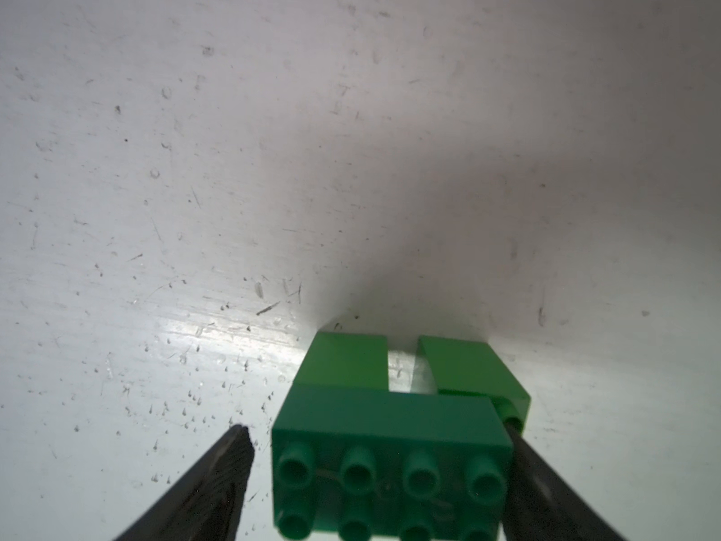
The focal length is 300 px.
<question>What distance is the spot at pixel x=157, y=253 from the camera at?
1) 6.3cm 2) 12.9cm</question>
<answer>2</answer>
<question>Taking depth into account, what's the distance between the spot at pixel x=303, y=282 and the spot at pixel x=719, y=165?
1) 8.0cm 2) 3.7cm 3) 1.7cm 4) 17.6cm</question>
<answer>4</answer>
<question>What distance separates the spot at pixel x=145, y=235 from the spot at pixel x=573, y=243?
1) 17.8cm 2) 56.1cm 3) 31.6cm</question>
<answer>1</answer>
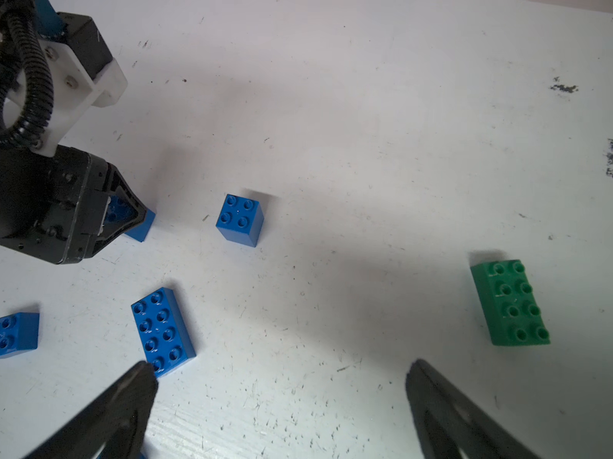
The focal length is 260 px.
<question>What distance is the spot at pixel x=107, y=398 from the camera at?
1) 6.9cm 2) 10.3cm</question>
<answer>1</answer>
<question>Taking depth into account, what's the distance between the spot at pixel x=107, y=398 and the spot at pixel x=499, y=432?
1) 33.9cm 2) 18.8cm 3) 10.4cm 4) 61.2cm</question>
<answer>3</answer>
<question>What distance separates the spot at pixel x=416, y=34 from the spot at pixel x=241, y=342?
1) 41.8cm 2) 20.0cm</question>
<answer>1</answer>
